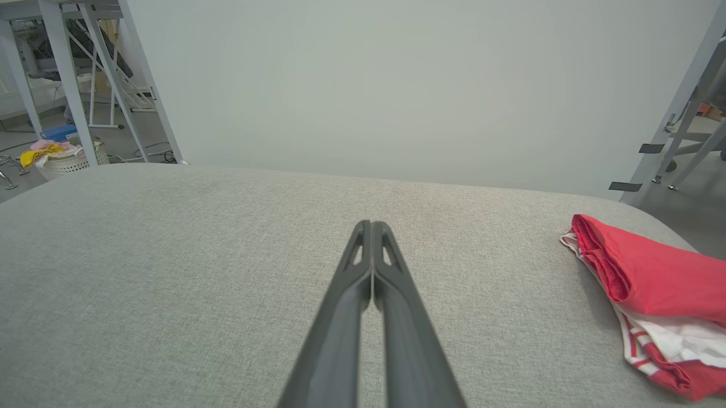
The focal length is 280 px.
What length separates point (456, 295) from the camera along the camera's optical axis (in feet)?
0.839

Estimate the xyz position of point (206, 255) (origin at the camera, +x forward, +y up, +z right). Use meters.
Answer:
(0.302, -0.058, -0.169)

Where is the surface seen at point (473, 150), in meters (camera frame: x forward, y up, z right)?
(0.646, 0.121, 0.262)

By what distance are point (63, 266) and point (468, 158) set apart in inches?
28.03

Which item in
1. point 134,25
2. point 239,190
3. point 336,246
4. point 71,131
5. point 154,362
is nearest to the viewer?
point 154,362

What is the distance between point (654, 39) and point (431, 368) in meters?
0.737

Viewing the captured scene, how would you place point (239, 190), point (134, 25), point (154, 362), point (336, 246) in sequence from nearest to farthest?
1. point (154, 362)
2. point (336, 246)
3. point (239, 190)
4. point (134, 25)

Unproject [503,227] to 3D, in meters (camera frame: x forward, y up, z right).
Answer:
(0.348, -0.032, 0.180)

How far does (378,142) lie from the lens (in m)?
0.686

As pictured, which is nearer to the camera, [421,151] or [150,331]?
[150,331]

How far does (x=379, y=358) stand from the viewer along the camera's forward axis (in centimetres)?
21.0

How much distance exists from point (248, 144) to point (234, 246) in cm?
53.0

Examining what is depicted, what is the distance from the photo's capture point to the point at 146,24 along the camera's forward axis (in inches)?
25.42

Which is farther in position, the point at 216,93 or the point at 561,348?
the point at 216,93

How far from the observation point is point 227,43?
632mm

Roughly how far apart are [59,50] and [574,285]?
5.017 ft

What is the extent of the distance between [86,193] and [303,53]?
0.480 m

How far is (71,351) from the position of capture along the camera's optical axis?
21.7 cm

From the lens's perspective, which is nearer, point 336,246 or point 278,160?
point 336,246

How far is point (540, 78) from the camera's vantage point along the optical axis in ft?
1.770

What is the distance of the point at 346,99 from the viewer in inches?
25.34

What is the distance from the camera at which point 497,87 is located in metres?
0.565

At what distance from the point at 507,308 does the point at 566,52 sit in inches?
20.79
